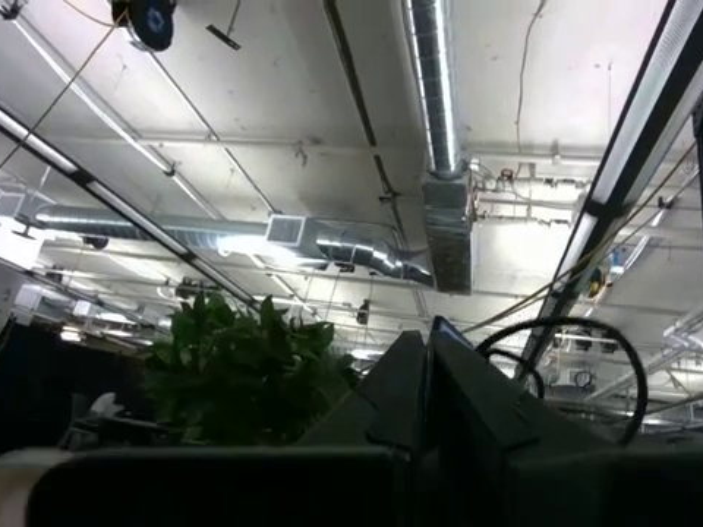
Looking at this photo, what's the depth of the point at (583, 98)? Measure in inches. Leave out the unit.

105.1

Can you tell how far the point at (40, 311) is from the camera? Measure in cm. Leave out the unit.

580.2

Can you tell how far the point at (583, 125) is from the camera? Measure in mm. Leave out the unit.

2856

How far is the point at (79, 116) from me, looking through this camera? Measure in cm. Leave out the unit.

381.9

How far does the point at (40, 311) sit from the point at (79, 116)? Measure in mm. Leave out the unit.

3044

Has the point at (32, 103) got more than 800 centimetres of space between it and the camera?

no

